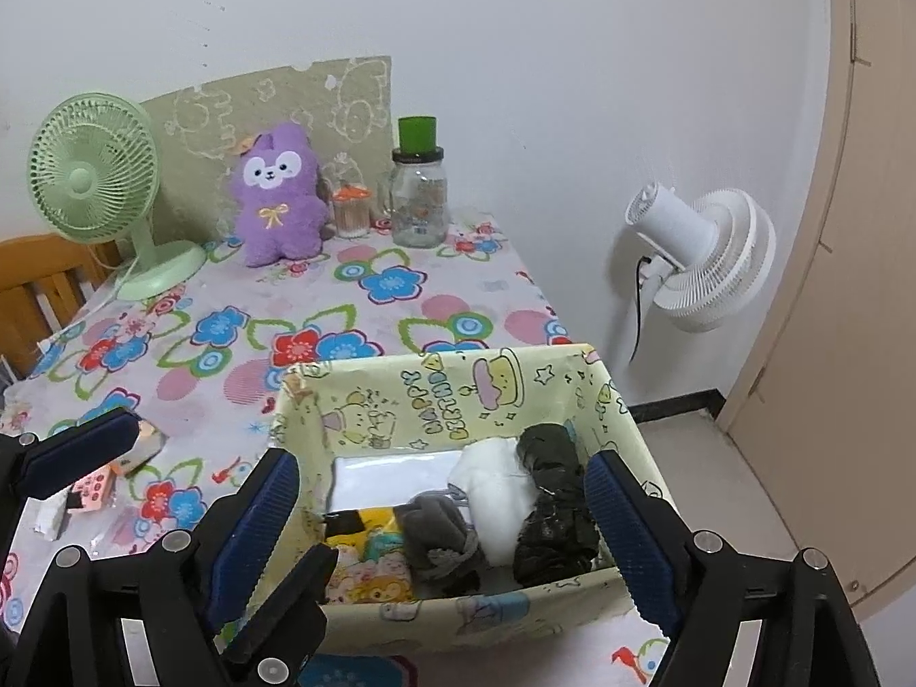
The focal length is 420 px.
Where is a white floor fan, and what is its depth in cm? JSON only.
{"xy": [714, 246], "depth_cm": 59.7}
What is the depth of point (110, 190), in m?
0.386
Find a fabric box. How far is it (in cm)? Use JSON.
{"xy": [434, 400], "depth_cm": 26.7}
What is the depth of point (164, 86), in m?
0.484
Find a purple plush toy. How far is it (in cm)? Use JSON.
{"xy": [279, 222], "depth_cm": 54.6}
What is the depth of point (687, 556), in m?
0.066
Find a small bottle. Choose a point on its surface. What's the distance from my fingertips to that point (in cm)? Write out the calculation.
Where the fingertips would meet: pixel (444, 458), depth ≈ 12.9 cm
Small bottle: pixel (419, 185), depth ≈ 54.7 cm
Forward = object depth − fingertip depth = 54.7 − 12.9 = 41.8 cm
Right of the fingertips ≈ -3.1 cm
Down from the fingertips ≈ -25.3 cm
Total distance = √(forward² + right² + down²) = √(41.8² + (-3.1)² + (-25.3)²) = 49.0 cm
